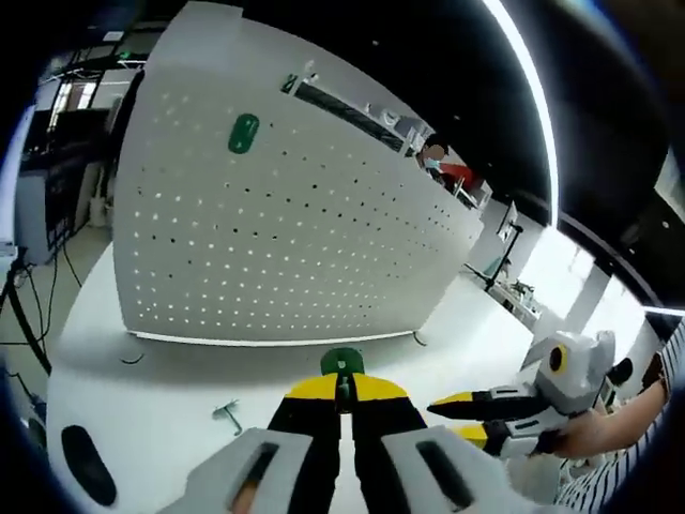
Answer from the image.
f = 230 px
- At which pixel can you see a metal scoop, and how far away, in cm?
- no metal scoop visible
